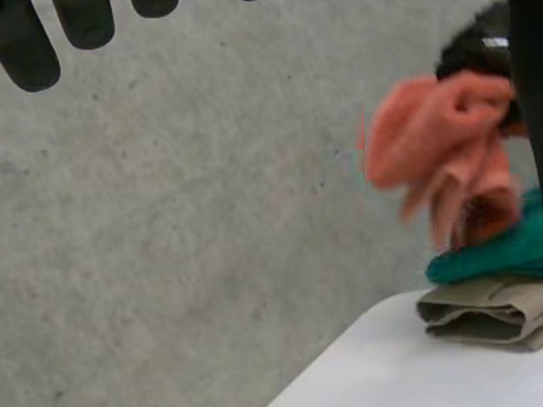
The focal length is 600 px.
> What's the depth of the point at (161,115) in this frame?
77.5 centimetres
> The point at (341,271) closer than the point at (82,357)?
Nope
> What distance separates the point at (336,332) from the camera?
88.6 centimetres
